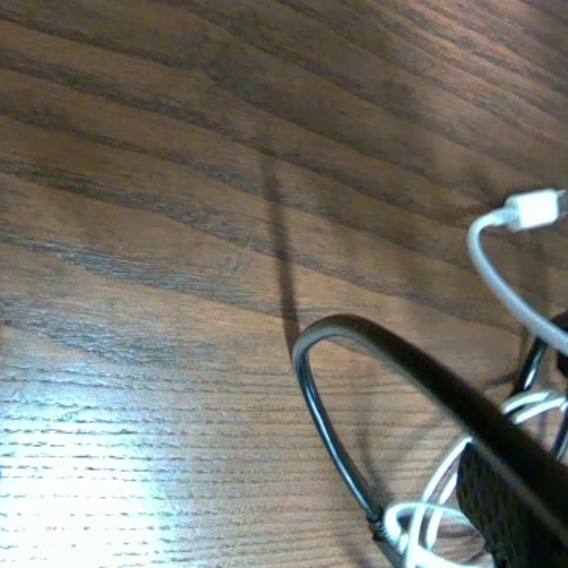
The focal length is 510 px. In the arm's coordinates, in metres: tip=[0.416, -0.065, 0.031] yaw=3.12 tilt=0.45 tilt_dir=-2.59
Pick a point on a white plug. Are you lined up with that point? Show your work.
White plug: pixel (535, 207)
Where the gripper would land: (170, 385)
Error right in the image ~ 0.113 m
Error up in the image ~ 0.043 m
Image right, in the arm's axes = (cos(yaw), sin(yaw)) = (cos(3.12), sin(3.12)) = (-1.000, 0.022)
Image up, in the arm's axes = (-sin(yaw), cos(yaw)) = (-0.022, -1.000)
Move = error right * image right + error up * image up = 0.113 * (-1.000, 0.022) + 0.043 * (-0.022, -1.000) = (-0.114, -0.041) m
New position = tip + move = (0.416, -0.065) + (-0.114, -0.041) = (0.302, -0.106) m
Distance to move = sqrt((-0.114)**2 + (-0.041)**2) = 0.121 m
Lined up (within 0.02 m)? 0.121 >= 0.02, so no
